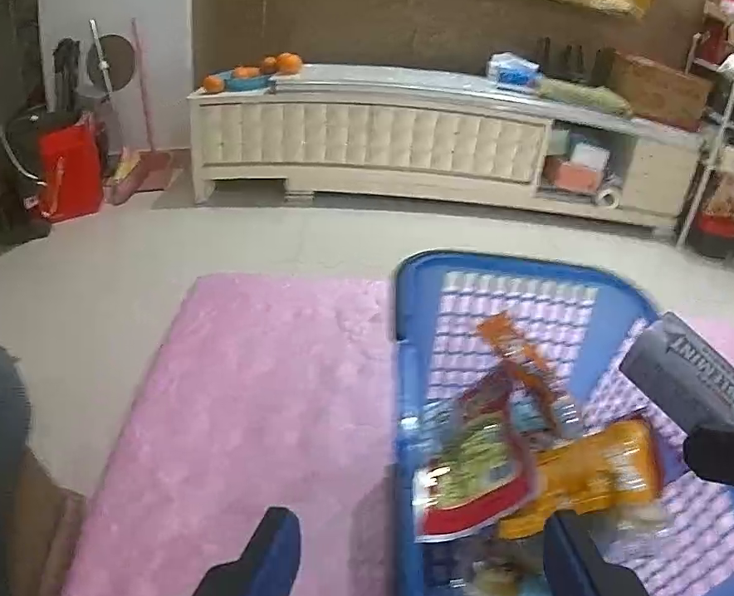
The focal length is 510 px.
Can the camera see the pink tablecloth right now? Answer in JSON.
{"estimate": true}
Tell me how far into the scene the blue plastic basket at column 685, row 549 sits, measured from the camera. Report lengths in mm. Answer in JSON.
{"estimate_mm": 209}
